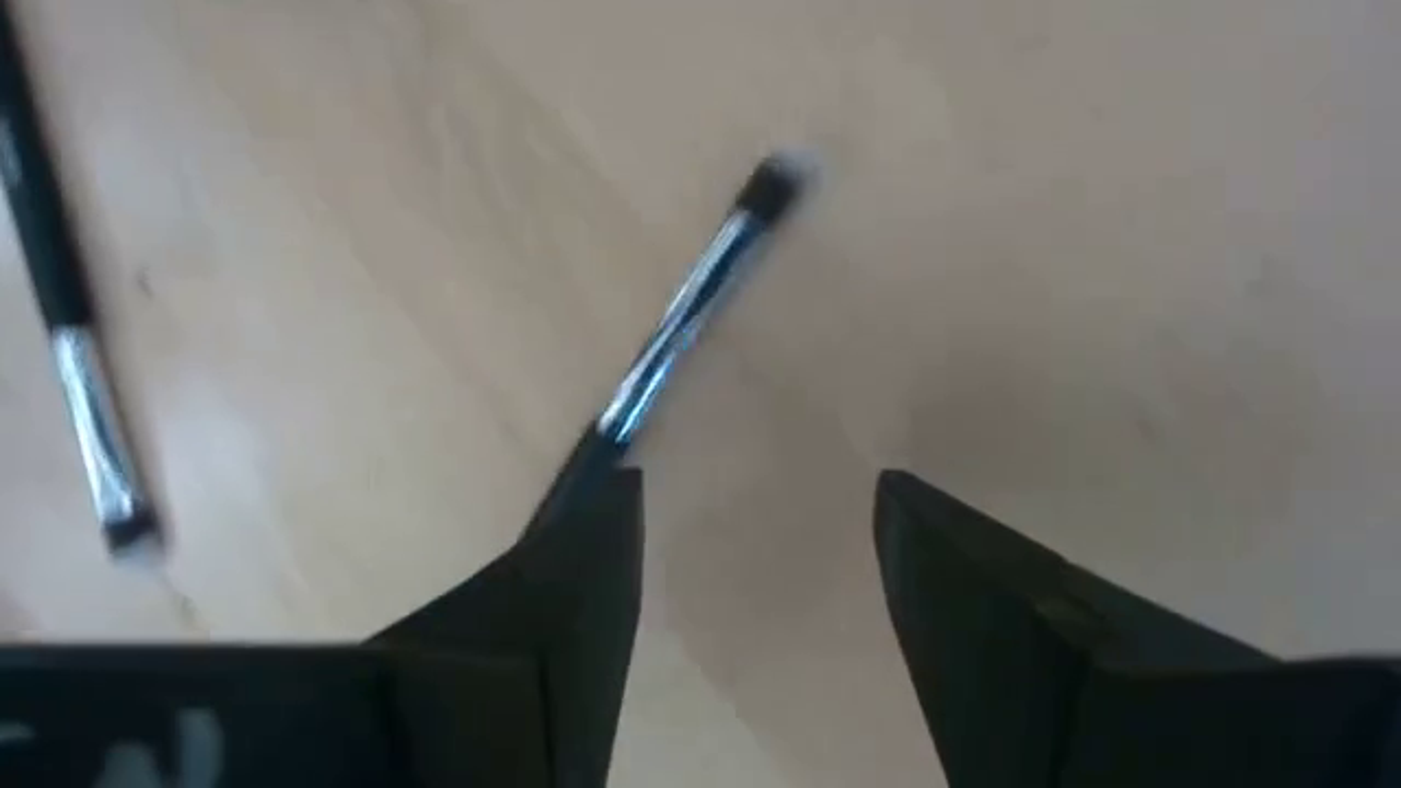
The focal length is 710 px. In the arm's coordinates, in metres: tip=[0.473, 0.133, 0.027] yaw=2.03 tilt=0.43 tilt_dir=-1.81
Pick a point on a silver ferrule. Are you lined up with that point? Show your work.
Silver ferrule: at (114, 489)
Going straight down, the gripper lands at: (774, 504)
Error right in the picture ≈ -0.147 m
Error up in the picture ≈ -0.008 m, ignoring height (the point only appears above the landing spot because of the viewpoint)
Picture right, in the arm's axes = (cos(yaw), sin(yaw)) = (cos(2.03), sin(2.03)) = (-0.443, 0.896)
Picture up, in the arm's axes = (-sin(yaw), cos(yaw)) = (-0.896, -0.443)
Move = error right × picture right + error up × picture up = -0.147 × (-0.443, 0.896) + (-0.008) × (-0.896, -0.443) = (0.072, -0.128) m
Target = tip + move = (0.473, 0.133) + (0.072, -0.128) = (0.545, 0.005) m
Distance to move = √(0.072² + (-0.128)²) = 0.147 m
Lined up (within 0.02 m)? 0.147 ≥ 0.02, so no
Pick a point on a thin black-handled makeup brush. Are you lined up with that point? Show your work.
Thin black-handled makeup brush: at (40, 193)
Going straight down, the gripper lands at: (774, 504)
Error right in the picture ≈ -0.156 m
Error up in the picture ≈ 0.056 m
Picture right, in the arm's axes = (cos(yaw), sin(yaw)) = (cos(2.03), sin(2.03)) = (-0.443, 0.896)
Picture up, in the arm's axes = (-sin(yaw), cos(yaw)) = (-0.896, -0.443)
Move = error right × picture right + error up × picture up = -0.156 × (-0.443, 0.896) + 0.056 × (-0.896, -0.443) = (0.019, -0.165) m
Target = tip + move = (0.473, 0.133) + (0.019, -0.165) = (0.492, -0.032) m
Distance to move = √(0.019² + (-0.165)²) = 0.166 m
Lined up (within 0.02 m)? 0.166 ≥ 0.02, so no
